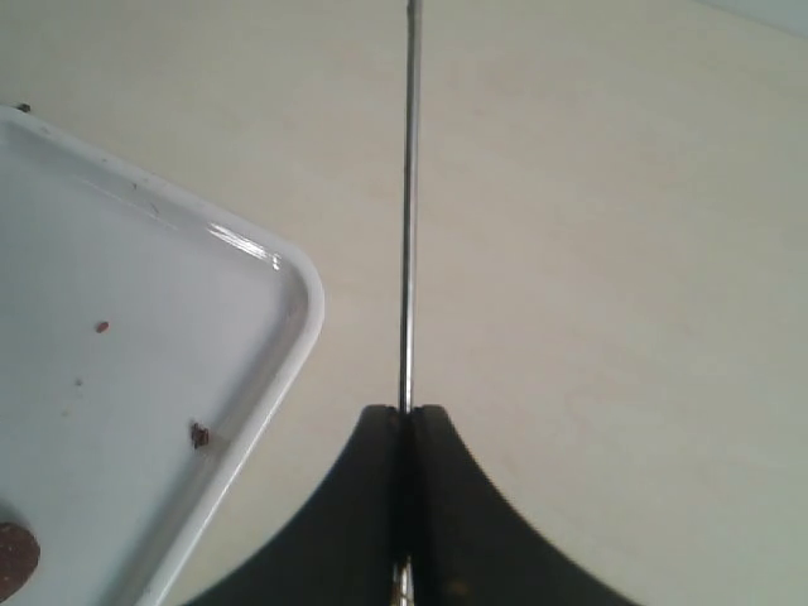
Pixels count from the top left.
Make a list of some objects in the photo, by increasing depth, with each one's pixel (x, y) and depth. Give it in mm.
- small brown crumb: [200, 436], 220 mm
- white tray: [152, 333], 235 mm

